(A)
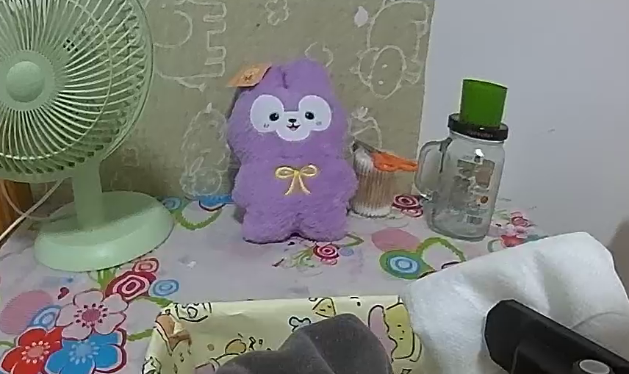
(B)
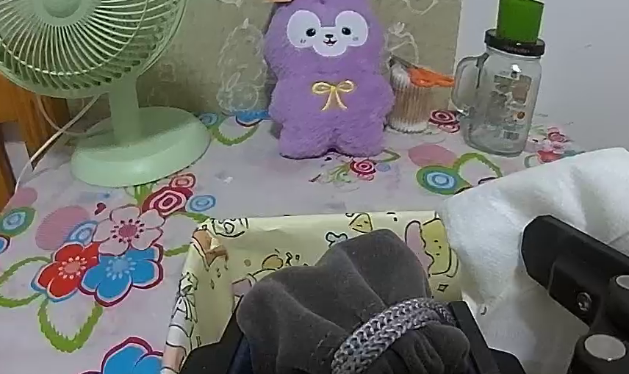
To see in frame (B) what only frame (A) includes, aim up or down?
up
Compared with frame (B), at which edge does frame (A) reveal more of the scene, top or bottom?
top
